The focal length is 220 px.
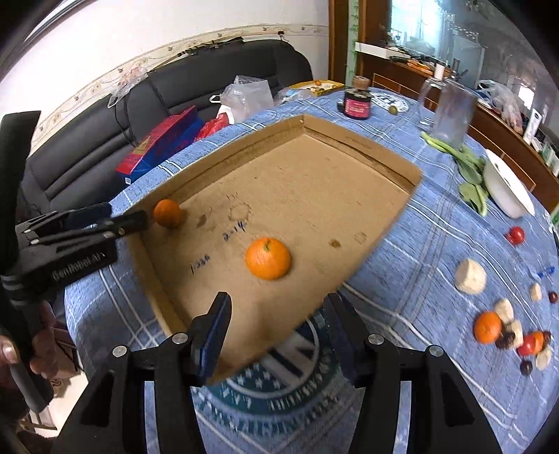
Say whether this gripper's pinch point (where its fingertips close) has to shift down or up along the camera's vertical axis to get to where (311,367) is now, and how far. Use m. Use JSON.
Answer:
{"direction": "down", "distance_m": 0.060}

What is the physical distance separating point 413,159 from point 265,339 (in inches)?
13.32

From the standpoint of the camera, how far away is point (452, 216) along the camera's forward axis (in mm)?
214

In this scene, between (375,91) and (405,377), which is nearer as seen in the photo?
(405,377)

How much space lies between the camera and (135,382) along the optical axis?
5.4 centimetres

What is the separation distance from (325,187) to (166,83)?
1003mm

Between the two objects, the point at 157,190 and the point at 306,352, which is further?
the point at 157,190

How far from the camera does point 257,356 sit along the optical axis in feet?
0.494

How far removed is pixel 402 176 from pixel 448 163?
6.42 inches

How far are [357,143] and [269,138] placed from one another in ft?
0.408

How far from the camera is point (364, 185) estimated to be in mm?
244

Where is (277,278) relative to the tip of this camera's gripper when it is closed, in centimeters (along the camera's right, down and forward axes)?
(0.0, -0.4, 5.5)

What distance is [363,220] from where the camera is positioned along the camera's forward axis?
21.5 centimetres

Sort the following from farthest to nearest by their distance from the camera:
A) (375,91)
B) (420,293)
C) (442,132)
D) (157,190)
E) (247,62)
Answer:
1. (247,62)
2. (375,91)
3. (442,132)
4. (157,190)
5. (420,293)

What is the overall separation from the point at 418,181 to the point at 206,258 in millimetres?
251

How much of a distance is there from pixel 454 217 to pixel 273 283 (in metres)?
0.254

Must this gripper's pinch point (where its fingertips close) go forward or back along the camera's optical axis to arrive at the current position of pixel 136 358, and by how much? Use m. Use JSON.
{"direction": "back", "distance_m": 0.065}

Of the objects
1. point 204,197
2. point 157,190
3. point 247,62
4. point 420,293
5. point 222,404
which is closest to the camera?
point 222,404

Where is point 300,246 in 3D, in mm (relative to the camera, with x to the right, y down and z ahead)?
(23, 5, 201)

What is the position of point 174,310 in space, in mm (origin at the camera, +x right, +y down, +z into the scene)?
(-89, 61, 166)

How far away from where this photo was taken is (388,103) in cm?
40.5

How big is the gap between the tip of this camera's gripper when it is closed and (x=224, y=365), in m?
0.077

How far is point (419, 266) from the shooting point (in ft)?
0.597

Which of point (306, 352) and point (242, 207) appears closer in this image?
point (306, 352)

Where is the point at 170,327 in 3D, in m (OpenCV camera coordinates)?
(-0.076, 0.062, 0.132)

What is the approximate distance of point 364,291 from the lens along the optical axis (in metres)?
0.175

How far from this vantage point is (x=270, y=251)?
0.544 ft
